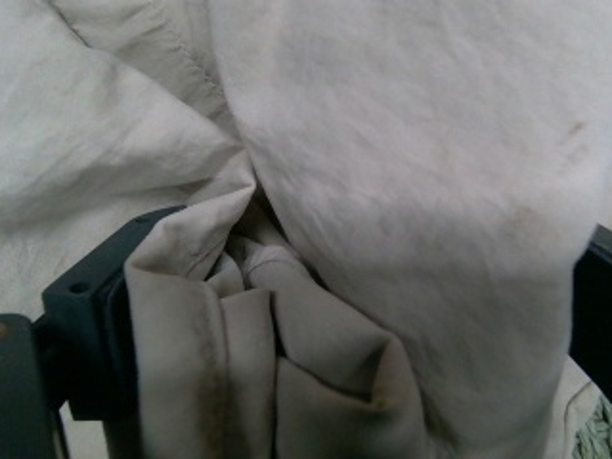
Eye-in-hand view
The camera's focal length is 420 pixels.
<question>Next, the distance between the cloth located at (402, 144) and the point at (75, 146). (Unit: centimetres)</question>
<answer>8.4 centimetres</answer>
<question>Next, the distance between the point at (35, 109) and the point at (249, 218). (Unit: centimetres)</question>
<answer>6.6 centimetres</answer>
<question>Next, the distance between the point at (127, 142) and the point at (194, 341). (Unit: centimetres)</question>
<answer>6.3 centimetres</answer>
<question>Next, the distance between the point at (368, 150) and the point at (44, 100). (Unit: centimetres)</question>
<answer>9.0 centimetres</answer>
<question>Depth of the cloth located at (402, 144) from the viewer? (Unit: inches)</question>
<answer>3.1 inches</answer>
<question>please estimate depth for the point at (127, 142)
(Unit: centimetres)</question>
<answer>10.9 centimetres</answer>
